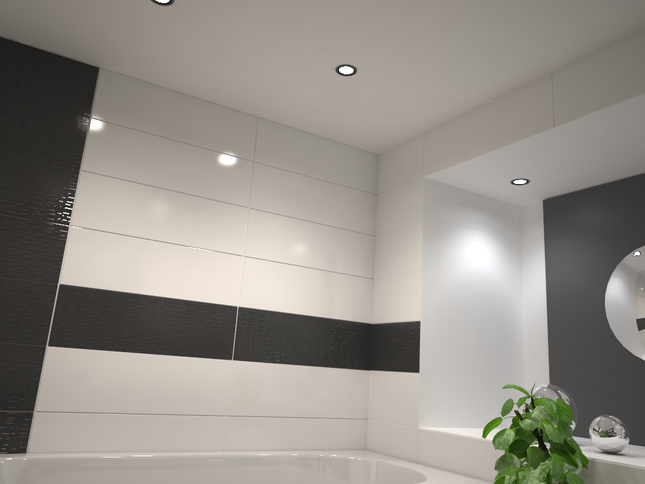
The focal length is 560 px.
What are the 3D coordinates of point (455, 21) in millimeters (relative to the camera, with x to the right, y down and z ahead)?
(552, -836, 2312)

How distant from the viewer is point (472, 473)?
8.46ft

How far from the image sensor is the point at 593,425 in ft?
7.62

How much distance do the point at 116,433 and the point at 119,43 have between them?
182 centimetres

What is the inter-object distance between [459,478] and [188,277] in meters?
1.62

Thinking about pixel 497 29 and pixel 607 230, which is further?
pixel 607 230

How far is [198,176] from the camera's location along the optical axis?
304 centimetres

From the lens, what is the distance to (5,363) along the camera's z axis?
241 cm

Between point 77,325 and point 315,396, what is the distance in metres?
1.33

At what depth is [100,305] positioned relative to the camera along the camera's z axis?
265 cm

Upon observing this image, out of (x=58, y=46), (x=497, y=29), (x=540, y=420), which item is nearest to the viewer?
(x=540, y=420)

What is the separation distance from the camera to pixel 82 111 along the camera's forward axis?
9.11 ft

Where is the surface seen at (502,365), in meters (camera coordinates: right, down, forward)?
(1.08, 0.85, 3.35)

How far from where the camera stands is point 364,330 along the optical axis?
342cm

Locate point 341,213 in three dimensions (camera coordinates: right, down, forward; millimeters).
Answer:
(116, -65, 3493)

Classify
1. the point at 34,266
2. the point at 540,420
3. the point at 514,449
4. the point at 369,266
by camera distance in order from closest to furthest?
the point at 540,420 → the point at 514,449 → the point at 34,266 → the point at 369,266

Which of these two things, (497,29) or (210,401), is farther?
(210,401)

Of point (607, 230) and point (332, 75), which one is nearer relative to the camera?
point (332, 75)

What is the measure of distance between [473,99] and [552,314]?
1.38 metres

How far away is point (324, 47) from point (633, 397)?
2.32 m

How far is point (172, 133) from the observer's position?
3007 millimetres

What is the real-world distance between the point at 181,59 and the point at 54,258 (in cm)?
112

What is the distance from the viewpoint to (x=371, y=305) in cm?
349
